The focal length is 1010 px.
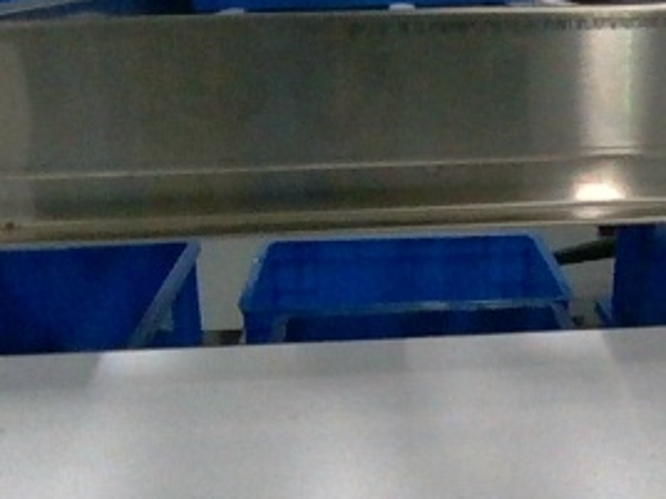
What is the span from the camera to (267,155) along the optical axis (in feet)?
1.530

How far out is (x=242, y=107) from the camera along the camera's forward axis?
45.7cm

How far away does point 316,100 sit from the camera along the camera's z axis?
455mm

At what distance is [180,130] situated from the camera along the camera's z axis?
46.2 centimetres

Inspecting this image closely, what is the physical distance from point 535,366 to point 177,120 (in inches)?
8.46

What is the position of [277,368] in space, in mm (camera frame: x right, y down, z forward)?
(-28, 63, 529)

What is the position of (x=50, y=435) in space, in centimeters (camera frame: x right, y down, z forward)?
(-13.2, 8.9, 48.7)

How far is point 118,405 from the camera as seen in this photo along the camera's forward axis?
50.6cm

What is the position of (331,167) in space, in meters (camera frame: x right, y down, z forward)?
(0.001, -0.037, 0.468)

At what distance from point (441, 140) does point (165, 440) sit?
19.0 cm

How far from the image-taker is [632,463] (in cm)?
43.3

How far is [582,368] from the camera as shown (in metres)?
0.508

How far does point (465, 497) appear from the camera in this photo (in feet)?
1.379

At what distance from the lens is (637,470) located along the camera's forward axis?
1.401 ft
